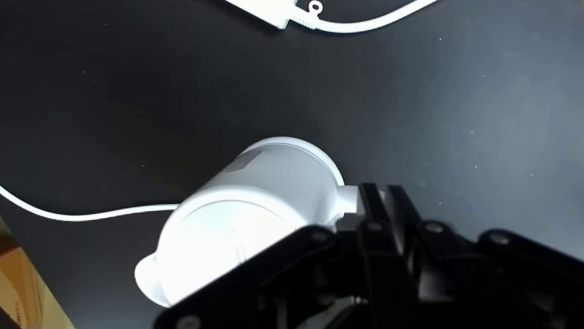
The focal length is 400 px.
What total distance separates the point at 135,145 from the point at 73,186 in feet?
0.336

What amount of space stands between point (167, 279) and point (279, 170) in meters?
0.115

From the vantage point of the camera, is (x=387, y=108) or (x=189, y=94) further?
(x=189, y=94)

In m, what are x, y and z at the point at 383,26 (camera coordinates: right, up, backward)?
(0.091, 0.138, -0.391)

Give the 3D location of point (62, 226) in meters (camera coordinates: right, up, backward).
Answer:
(-0.291, -0.079, -0.517)

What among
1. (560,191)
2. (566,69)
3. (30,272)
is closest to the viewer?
(566,69)

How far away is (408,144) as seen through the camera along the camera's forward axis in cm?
41.5

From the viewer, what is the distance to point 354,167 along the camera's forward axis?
431 mm

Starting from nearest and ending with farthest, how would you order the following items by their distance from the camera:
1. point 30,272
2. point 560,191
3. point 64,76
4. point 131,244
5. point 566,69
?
point 566,69 → point 560,191 → point 64,76 → point 131,244 → point 30,272

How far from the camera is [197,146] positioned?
457mm

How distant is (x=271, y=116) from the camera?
17.07 inches

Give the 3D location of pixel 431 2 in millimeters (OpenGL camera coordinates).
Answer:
(133, 154, -372)

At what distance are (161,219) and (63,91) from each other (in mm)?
184

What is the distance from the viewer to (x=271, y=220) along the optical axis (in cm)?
26.5

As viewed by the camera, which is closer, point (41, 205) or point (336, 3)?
point (336, 3)

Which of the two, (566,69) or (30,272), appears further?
(30,272)

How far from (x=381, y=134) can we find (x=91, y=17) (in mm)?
339

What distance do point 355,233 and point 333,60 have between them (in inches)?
12.29

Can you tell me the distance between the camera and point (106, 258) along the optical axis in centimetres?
51.7

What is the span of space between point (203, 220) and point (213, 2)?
0.824 ft

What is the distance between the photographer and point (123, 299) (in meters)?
0.528

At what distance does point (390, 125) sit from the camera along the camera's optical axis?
41.3 cm

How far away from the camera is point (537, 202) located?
40.6cm
